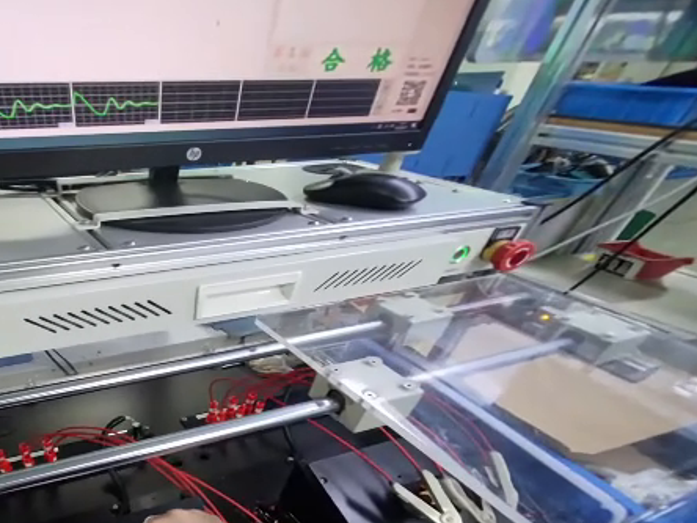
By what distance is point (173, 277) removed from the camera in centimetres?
35.2

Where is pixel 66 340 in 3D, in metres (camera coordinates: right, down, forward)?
(-0.193, 0.065, 0.313)

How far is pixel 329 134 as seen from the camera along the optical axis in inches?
20.92

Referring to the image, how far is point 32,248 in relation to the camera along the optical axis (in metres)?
0.322

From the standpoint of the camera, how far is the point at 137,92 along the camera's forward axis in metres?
0.397

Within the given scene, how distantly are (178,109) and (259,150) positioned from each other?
0.330 ft

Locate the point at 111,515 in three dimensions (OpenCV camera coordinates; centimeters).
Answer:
(-24.6, 37.7, 45.2)

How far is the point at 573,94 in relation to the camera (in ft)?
3.660

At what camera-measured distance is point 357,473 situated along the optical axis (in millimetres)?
507

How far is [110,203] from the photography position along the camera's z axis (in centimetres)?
43.6

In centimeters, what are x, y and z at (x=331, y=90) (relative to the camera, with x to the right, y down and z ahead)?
(-2.4, -18.5, 50.9)

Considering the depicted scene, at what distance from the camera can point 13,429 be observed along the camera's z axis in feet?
1.843

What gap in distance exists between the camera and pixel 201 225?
43.3 centimetres
